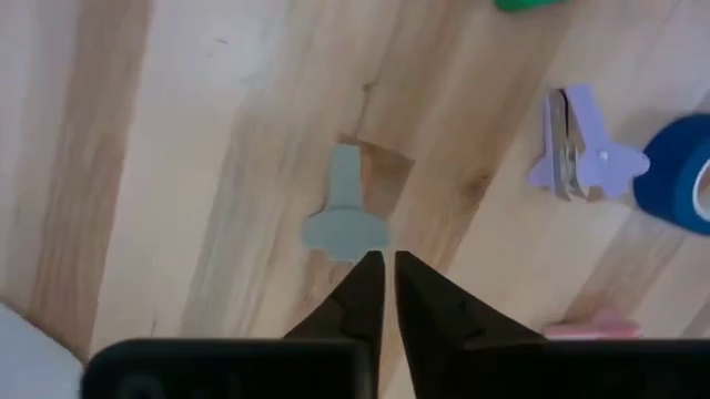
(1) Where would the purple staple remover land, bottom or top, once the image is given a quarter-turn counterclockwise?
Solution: top
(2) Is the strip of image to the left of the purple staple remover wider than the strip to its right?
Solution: yes
